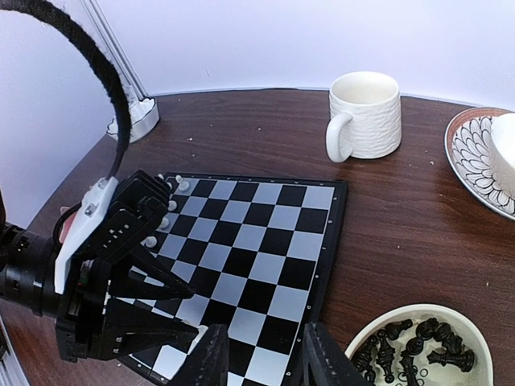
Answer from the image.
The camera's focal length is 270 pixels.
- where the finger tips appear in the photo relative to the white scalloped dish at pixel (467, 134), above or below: Below.
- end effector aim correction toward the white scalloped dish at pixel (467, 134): 28.3 centimeters right, 3.9 centimeters up.
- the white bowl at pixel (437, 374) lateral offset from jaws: 14.4 centimeters right.
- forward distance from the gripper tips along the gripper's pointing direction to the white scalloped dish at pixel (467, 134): 24.2 centimeters.
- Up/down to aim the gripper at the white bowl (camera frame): Down.
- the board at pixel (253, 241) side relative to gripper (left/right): Left.
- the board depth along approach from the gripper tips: 18.5 centimeters.
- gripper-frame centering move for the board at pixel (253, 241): 1.2 centimeters left, 8.2 centimeters down.
